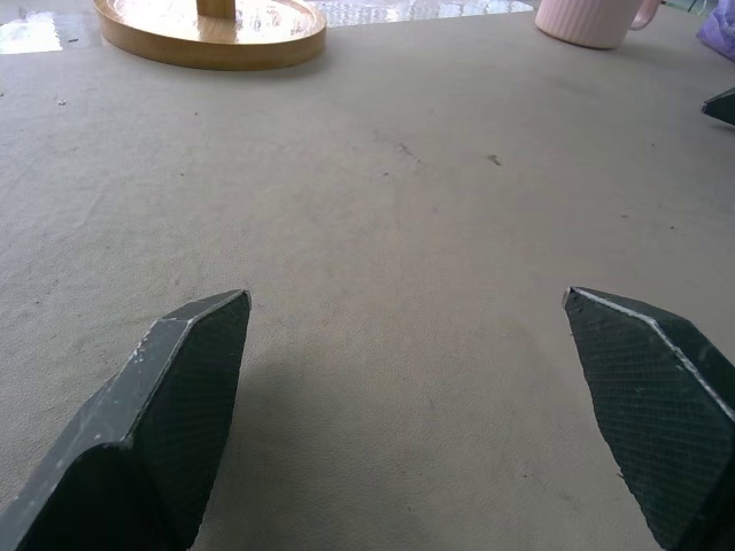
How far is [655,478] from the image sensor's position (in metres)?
0.072

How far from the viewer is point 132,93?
0.201m

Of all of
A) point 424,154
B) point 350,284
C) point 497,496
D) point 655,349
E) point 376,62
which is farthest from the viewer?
point 376,62

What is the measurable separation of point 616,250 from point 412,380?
0.343 feet

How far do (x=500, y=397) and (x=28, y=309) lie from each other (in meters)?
0.117

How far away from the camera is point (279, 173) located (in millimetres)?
172

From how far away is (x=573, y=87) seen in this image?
0.296 metres

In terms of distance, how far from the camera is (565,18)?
0.382 m

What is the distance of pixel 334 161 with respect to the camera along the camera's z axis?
185mm

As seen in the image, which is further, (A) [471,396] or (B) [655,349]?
(A) [471,396]

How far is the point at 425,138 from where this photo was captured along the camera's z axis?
213mm

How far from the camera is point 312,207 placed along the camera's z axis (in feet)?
0.526

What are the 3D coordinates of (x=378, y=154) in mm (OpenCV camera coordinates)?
(4, -54, 195)

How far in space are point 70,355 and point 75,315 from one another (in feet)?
0.041

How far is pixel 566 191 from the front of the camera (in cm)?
19.5

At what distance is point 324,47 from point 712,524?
282 mm

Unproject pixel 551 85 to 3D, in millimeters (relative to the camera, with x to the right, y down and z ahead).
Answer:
(120, -127, 294)

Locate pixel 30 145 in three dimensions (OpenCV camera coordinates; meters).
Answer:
(-0.122, -0.049, 0.161)

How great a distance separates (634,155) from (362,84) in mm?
147

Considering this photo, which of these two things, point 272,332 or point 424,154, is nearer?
point 272,332

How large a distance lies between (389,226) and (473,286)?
0.121ft

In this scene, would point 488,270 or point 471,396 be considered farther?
point 488,270

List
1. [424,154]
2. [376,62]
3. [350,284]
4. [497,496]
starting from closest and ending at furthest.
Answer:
[497,496]
[350,284]
[424,154]
[376,62]
